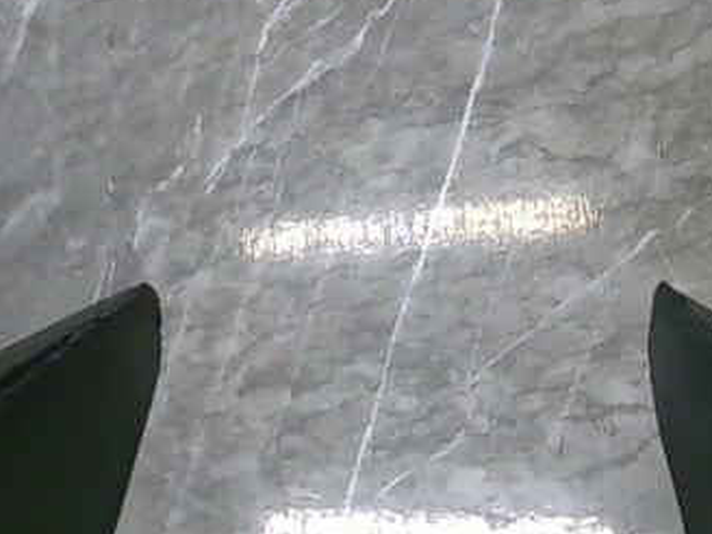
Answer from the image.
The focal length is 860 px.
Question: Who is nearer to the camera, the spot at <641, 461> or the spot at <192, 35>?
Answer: The spot at <641, 461>

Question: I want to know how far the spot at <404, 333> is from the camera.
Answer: 13.6 inches

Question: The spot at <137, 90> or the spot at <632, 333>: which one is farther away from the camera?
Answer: The spot at <137, 90>

